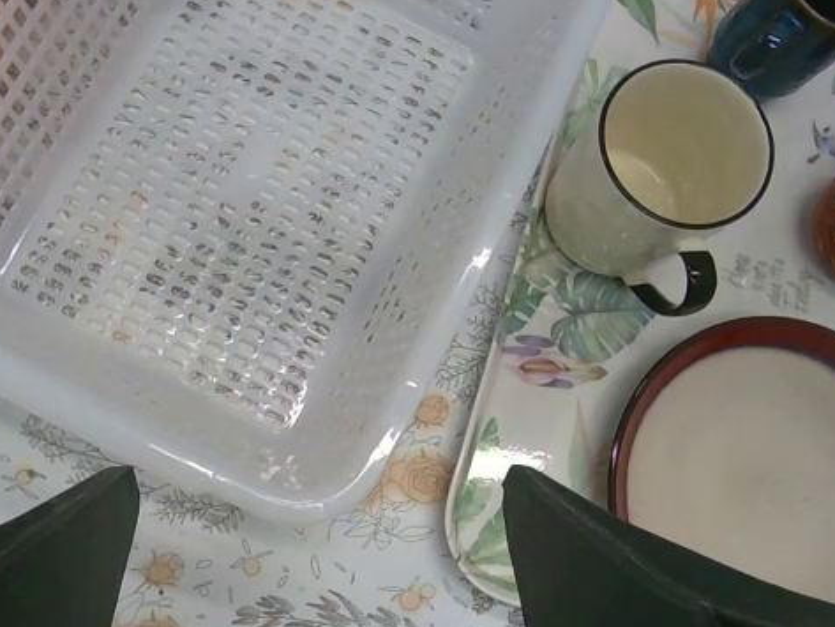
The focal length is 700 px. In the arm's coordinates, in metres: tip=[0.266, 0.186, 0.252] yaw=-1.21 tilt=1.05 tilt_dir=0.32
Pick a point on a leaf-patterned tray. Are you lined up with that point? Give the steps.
Leaf-patterned tray: at (484, 514)
Where the gripper would land, going straight down: (295, 500)
Gap right in the image ~ 0.109 m
Gap up in the image ~ -0.004 m
Image right, in the arm's axes = (cos(yaw), sin(yaw)) = (cos(-1.21), sin(-1.21)) = (0.353, -0.936)
Image up, in the arm's axes = (-sin(yaw), cos(yaw)) = (0.936, 0.353)
Move = gap right * image right + gap up * image up = 0.109 * (0.353, -0.936) + (-0.004) * (0.936, 0.353) = (0.035, -0.103) m
Target = tip + move = (0.266, 0.186) + (0.035, -0.103) = (0.301, 0.083) m
Length of the move = sqrt(0.035**2 + (-0.103)**2) = 0.109 m
Lined up (within 0.02 m)? 0.109 >= 0.02, so no
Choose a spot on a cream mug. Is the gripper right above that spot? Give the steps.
Cream mug: at (659, 166)
Where the gripper would land, going straight down: (295, 500)
Gap right in the image ~ 0.210 m
Gap up in the image ~ 0.193 m
Image right, in the arm's axes = (cos(yaw), sin(yaw)) = (cos(-1.21), sin(-1.21)) = (0.353, -0.936)
Image up, in the arm's axes = (-sin(yaw), cos(yaw)) = (0.936, 0.353)
Move = gap right * image right + gap up * image up = 0.210 * (0.353, -0.936) + 0.193 * (0.936, 0.353) = (0.255, -0.128) m
Target = tip + move = (0.266, 0.186) + (0.255, -0.128) = (0.521, 0.058) m
Length of the move = sqrt(0.255**2 + (-0.128)**2) = 0.285 m
Lined up (within 0.02 m)? 0.285 >= 0.02, so no
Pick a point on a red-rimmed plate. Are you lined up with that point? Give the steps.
Red-rimmed plate: at (765, 458)
Where the gripper would land, going straight down: (295, 500)
Gap right in the image ~ 0.274 m
Gap up in the image ~ 0.028 m
Image right, in the arm's axes = (cos(yaw), sin(yaw)) = (cos(-1.21), sin(-1.21)) = (0.353, -0.936)
Image up, in the arm's axes = (-sin(yaw), cos(yaw)) = (0.936, 0.353)
Move = gap right * image right + gap up * image up = 0.274 * (0.353, -0.936) + 0.028 * (0.936, 0.353) = (0.123, -0.247) m
Target = tip + move = (0.266, 0.186) + (0.123, -0.247) = (0.389, -0.061) m
Length of the move = sqrt(0.123**2 + (-0.247)**2) = 0.276 m
Lined up (within 0.02 m)? 0.276 >= 0.02, so no
